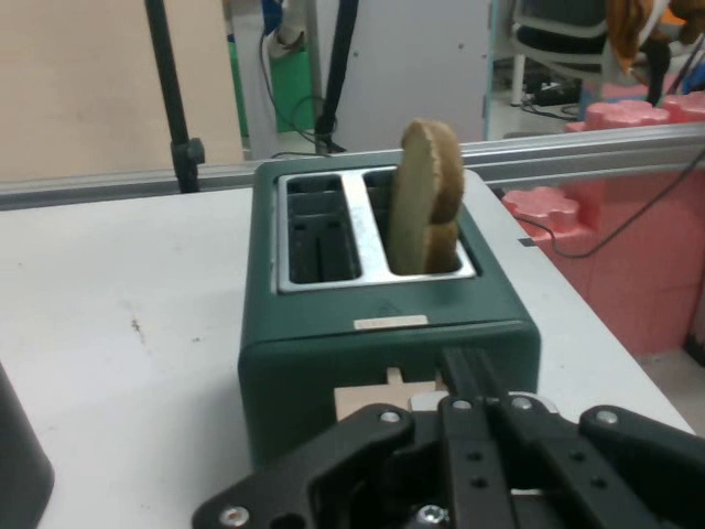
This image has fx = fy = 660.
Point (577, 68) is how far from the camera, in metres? 1.694 m.
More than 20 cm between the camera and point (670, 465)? No.
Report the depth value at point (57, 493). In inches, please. 16.2 in.
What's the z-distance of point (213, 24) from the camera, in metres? 0.944 m.
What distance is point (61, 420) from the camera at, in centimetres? 46.7 cm.
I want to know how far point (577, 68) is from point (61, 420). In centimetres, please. 156.7 cm.
